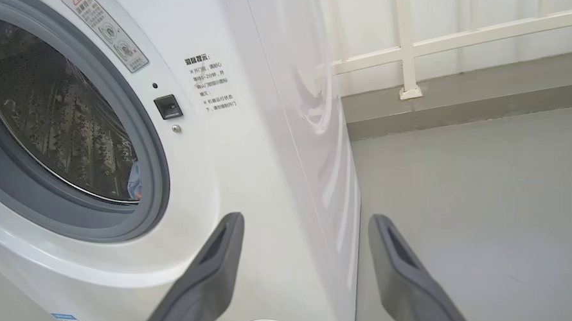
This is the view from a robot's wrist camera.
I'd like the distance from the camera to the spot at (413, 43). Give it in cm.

94.1cm

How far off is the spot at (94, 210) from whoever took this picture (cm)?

46.8cm

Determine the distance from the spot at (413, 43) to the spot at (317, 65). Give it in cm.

59.9cm

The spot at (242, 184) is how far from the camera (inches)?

12.1in

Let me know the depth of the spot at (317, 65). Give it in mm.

486mm

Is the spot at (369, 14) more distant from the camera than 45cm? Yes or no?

yes

